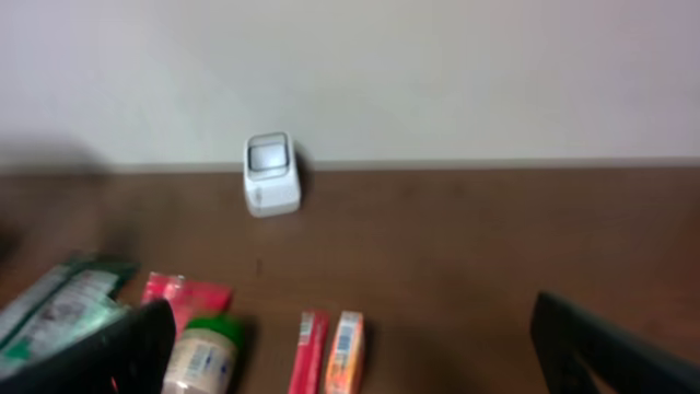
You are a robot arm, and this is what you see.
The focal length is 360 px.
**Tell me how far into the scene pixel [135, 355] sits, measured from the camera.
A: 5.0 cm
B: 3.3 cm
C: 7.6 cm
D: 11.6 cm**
C

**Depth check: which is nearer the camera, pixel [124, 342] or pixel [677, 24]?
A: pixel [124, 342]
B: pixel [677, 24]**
A

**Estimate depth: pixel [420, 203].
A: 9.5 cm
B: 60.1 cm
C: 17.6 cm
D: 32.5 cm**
B

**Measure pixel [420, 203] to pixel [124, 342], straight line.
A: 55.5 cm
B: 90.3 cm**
A

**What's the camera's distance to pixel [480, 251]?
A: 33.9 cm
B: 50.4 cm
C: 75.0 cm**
B

